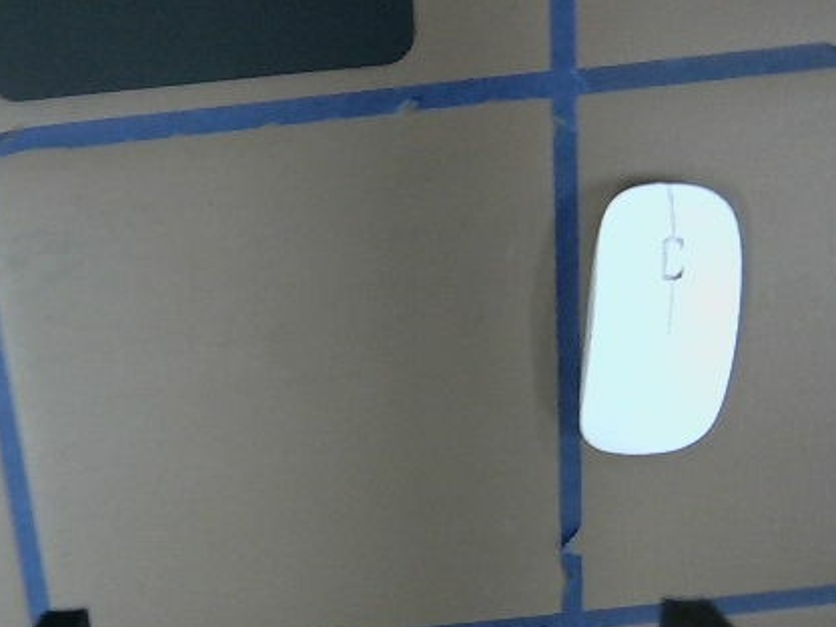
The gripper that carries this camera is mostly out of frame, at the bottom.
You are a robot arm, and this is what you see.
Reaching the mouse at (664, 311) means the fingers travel 0.13 metres to the right, 0.02 metres up and 0.21 metres forward.
